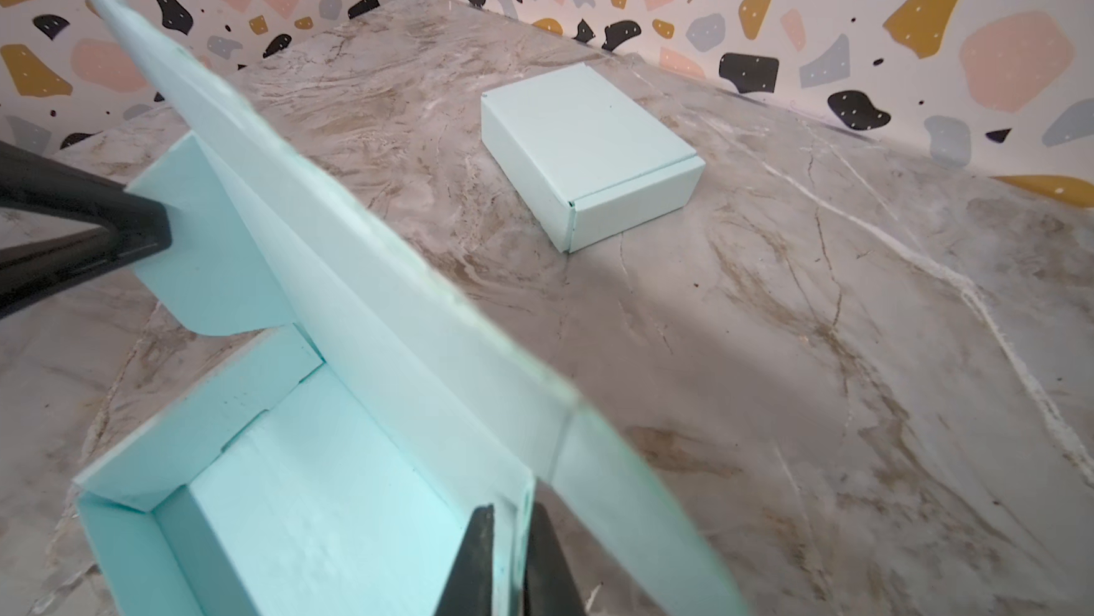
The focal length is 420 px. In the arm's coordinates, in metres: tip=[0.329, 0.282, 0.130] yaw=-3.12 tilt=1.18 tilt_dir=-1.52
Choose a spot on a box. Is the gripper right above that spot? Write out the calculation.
Box: pixel (599, 168)
Where the gripper would land: (526, 598)
Offset right in the image: about 0.061 m
Offset up in the image: about 0.217 m
Image right, in the arm's axes = (cos(yaw), sin(yaw)) = (cos(-3.12), sin(-3.12)) = (-1.000, -0.022)
Image up, in the arm's axes = (-sin(yaw), cos(yaw)) = (0.022, -1.000)
Move = offset right * image right + offset up * image up = 0.061 * (-1.000, -0.022) + 0.217 * (0.022, -1.000) = (-0.056, -0.218) m
Target = tip + move = (0.329, 0.282) + (-0.056, -0.218) = (0.273, 0.064) m
Distance to move = sqrt((-0.056)^2 + (-0.218)^2) = 0.225 m
Lined up (within 0.02 m)? 0.225 >= 0.02, so no
